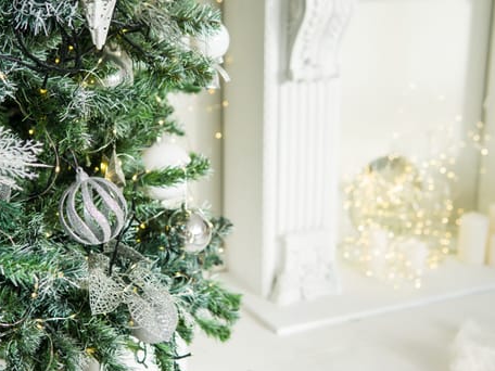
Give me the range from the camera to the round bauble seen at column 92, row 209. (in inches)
48.7 inches.
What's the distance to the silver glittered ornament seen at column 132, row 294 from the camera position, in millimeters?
1317 millimeters.
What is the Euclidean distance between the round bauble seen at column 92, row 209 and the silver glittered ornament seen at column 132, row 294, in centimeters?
13.7 centimeters.
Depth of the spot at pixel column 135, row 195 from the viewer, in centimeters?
146.7 centimeters.
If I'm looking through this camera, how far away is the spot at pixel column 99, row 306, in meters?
1.292 meters.
